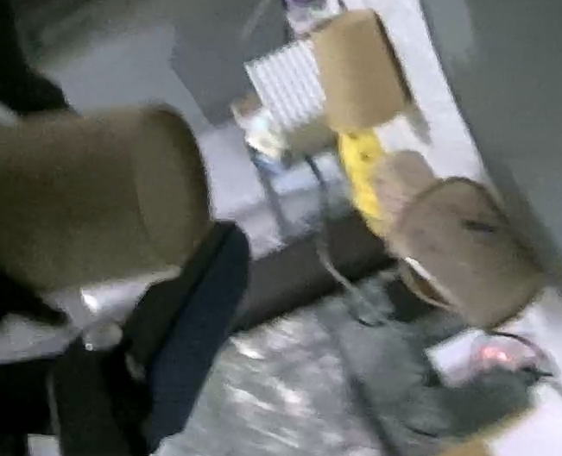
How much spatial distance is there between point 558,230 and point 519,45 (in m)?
0.096

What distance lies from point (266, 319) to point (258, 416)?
134 mm

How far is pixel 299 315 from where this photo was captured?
2.352ft

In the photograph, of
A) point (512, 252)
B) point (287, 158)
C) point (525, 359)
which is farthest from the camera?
point (287, 158)

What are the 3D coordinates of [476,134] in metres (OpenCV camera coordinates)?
(0.105, -0.049, 0.270)

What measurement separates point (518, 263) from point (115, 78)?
921mm

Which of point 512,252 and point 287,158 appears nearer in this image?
point 512,252

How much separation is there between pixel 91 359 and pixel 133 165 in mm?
71

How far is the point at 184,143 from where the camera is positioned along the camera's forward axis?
0.161m

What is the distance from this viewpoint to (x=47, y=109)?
187 mm

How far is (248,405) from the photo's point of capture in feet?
2.260

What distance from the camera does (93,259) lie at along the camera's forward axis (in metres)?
0.147

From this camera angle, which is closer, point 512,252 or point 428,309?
point 512,252

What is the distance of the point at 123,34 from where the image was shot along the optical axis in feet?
3.469

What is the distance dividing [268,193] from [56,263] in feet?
2.191

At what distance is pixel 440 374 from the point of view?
1.534 ft

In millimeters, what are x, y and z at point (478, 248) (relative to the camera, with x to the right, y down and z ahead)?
(111, 14, 289)

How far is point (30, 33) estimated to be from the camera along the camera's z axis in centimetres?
112.3

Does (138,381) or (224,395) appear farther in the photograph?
(224,395)

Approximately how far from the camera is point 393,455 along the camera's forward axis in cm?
61.0

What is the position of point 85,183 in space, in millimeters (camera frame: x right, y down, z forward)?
(-55, -10, 142)

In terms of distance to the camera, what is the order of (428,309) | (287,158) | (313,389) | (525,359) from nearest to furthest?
(525,359)
(428,309)
(287,158)
(313,389)

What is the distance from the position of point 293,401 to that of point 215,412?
0.364 ft
